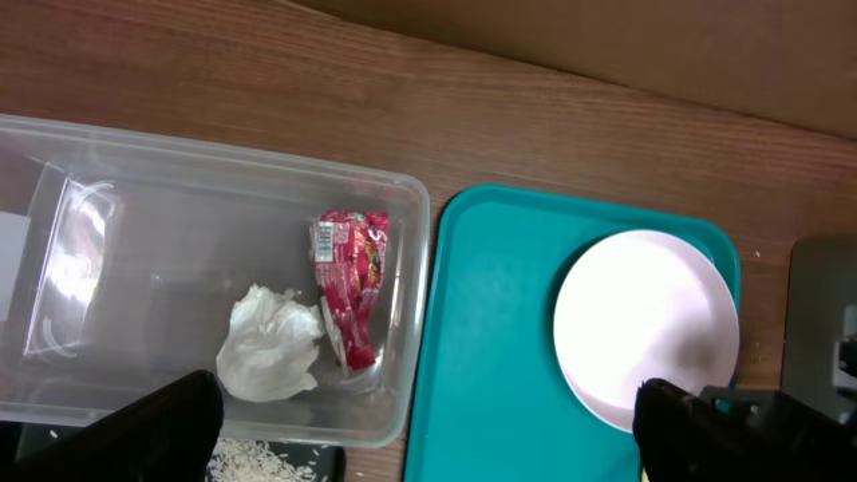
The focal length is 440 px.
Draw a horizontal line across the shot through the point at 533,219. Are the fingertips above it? No.
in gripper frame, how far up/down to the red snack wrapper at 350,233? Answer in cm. The up/down move of the end effector in its own frame that lines it up with the red snack wrapper at 350,233 is 8.5 centimeters down.
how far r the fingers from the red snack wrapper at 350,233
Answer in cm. The separation between the fingertips and the red snack wrapper at 350,233 measures 28.8 centimeters.
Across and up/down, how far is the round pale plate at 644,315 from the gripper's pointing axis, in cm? The in-plane displacement from the gripper axis to the round pale plate at 644,315 amounts to 21.1 centimeters to the right and 18.0 centimeters down.
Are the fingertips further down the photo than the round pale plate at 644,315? Yes.
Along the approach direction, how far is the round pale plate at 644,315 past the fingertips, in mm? The approach-axis offset between the TCP and the round pale plate at 644,315 is 280 millimeters.
